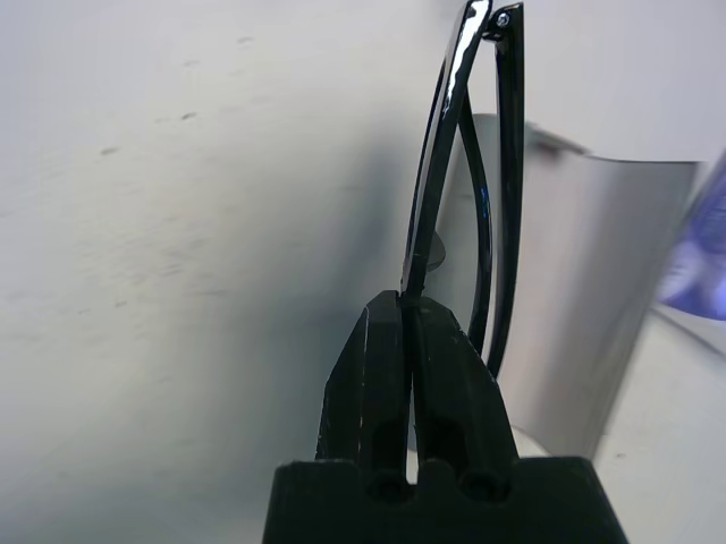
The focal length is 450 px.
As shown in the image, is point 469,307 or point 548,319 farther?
point 548,319

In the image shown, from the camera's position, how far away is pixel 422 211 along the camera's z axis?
11.6 cm

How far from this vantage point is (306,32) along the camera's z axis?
160 mm

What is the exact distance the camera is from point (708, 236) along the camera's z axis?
0.229 meters

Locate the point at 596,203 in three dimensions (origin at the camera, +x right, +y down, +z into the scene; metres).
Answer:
(0.114, -0.033, 0.213)

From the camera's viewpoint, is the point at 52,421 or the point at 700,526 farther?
the point at 700,526

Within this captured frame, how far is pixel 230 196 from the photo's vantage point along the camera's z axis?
0.168 m

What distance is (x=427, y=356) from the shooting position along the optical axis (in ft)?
0.307

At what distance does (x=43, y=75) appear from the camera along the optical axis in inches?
5.50

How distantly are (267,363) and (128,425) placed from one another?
6.0 centimetres

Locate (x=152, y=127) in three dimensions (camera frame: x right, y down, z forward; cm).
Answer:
(-7.1, -5.0, 15.3)

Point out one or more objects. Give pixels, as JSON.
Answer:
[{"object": "folded black sunglasses", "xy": [477, 171]}]

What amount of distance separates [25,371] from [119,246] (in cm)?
5.8

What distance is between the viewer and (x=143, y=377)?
6.95 inches

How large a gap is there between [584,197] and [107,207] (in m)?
0.208

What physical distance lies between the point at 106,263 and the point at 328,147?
93mm

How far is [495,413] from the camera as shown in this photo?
79 millimetres
